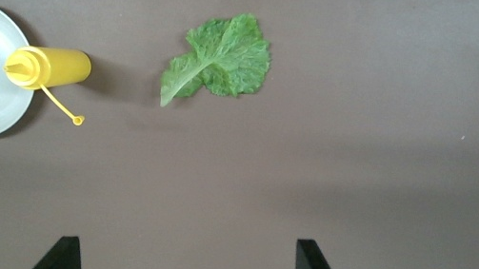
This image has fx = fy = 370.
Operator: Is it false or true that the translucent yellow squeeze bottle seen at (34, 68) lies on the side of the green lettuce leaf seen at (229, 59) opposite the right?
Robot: true
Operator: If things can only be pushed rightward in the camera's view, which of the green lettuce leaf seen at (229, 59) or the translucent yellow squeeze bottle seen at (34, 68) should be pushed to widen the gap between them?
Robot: the green lettuce leaf
